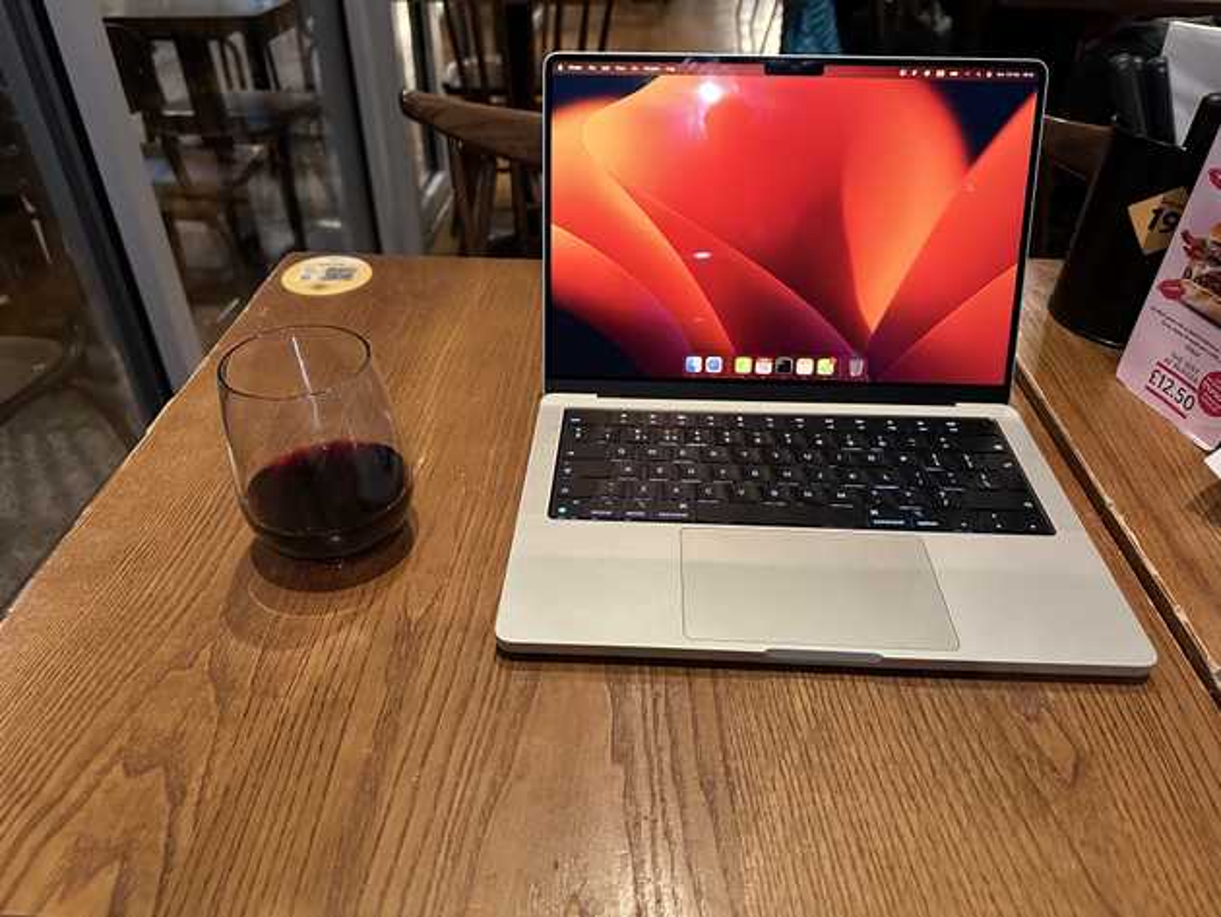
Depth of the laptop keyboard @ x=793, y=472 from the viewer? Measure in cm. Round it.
69

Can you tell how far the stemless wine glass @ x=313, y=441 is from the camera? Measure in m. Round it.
0.64

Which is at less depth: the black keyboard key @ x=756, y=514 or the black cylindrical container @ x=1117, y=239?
black keyboard key

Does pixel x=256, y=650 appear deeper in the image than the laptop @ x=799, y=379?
no

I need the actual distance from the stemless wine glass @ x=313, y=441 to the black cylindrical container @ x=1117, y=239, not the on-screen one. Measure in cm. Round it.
51

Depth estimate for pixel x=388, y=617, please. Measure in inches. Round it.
25

